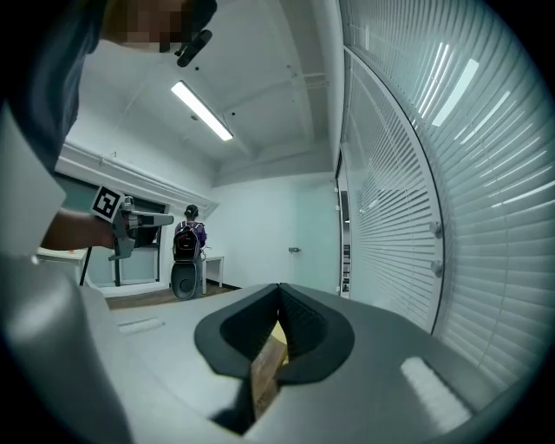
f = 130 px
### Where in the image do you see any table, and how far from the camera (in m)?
215,269, 2.9 meters

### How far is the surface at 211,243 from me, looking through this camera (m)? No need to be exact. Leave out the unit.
3.1

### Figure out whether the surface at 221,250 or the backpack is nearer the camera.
backpack

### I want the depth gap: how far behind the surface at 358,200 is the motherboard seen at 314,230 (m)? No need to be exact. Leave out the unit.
no motherboard in view

